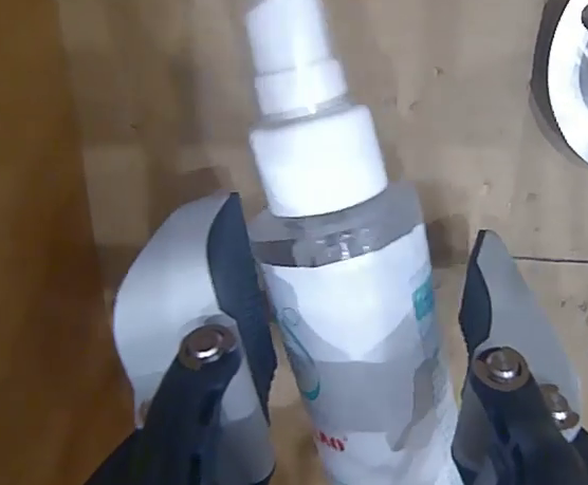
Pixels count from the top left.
What's the depth of the spray bottle located at (324, 157) in this frame? About 0.100 m.
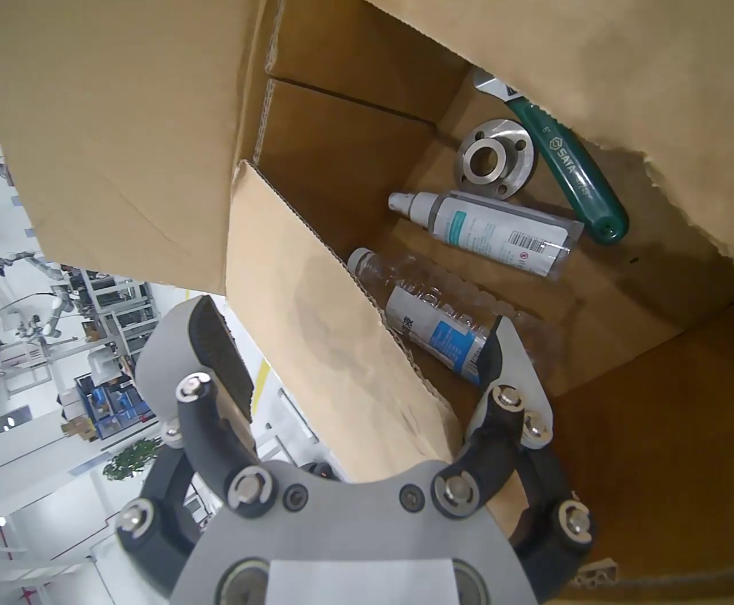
What's the depth of the spray bottle located at (488, 228) in this frame? About 0.178 m.
